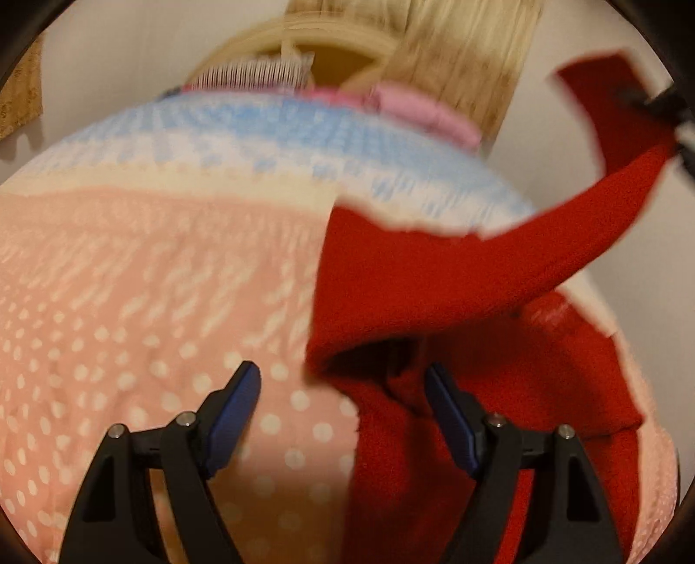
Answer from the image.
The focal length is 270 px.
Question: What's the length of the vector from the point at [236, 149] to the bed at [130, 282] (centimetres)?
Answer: I'd say 25.5 cm.

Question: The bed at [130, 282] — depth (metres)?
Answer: The bed at [130, 282] sits about 0.130 m away.

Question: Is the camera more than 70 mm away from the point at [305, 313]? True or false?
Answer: True

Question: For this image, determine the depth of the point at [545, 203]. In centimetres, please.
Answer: 135.5 cm or so.

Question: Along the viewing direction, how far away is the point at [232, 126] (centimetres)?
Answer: 38.1 cm from the camera.

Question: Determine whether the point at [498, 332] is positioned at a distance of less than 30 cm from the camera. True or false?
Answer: True

